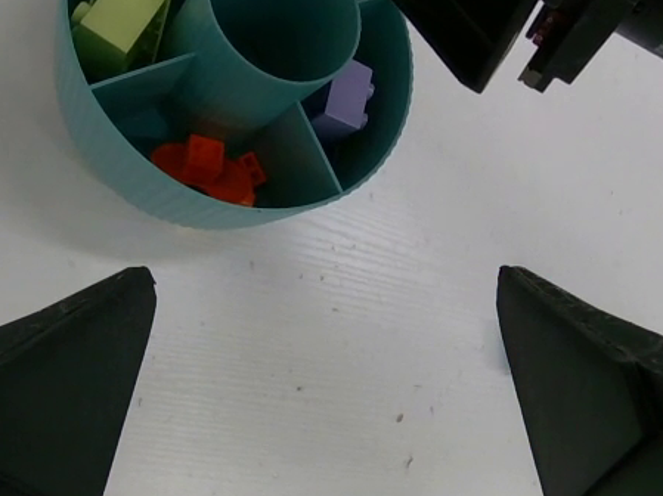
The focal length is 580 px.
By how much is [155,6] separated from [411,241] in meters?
0.211

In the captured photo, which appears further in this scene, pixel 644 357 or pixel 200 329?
pixel 200 329

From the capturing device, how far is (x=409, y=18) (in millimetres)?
207

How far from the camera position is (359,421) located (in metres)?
0.341

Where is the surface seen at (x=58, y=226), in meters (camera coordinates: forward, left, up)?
(0.274, 0.129, 0.010)

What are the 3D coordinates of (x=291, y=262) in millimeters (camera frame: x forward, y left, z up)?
(330, 23, -8)

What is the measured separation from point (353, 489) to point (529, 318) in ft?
0.805

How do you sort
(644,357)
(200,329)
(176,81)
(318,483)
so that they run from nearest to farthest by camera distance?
(644,357)
(176,81)
(200,329)
(318,483)

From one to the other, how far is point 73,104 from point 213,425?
170 mm

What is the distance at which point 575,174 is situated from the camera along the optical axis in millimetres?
456

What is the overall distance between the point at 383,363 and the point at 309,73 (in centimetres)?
18.1

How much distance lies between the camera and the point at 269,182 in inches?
11.17

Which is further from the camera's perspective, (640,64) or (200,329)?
(640,64)

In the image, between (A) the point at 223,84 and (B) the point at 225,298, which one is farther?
(B) the point at 225,298

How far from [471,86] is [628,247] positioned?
346mm

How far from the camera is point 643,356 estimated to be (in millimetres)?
84

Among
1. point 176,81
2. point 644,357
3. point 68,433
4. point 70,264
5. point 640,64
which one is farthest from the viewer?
point 640,64

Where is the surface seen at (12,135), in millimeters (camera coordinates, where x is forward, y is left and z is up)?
(267, 148, 53)

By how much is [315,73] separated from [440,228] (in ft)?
0.557

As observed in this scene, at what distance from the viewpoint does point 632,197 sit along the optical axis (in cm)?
49.0

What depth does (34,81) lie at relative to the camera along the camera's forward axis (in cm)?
27.4

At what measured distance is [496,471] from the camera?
0.386m

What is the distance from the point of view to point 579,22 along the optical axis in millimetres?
163
